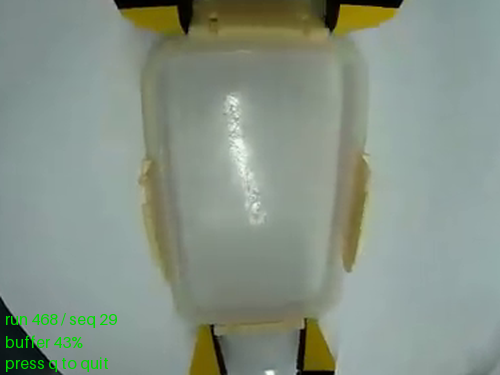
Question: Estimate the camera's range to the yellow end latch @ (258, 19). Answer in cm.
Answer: 9.9cm.

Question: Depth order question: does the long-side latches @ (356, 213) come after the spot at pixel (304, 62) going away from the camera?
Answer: Yes.

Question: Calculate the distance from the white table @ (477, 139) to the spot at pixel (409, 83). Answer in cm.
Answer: 8.2cm.

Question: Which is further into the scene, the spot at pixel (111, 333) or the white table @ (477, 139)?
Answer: The spot at pixel (111, 333).

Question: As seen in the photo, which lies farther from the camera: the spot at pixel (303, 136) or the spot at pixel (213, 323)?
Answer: The spot at pixel (213, 323).

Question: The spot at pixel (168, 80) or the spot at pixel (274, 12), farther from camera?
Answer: The spot at pixel (168, 80).

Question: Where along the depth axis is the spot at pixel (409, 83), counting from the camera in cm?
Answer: 13.6cm.

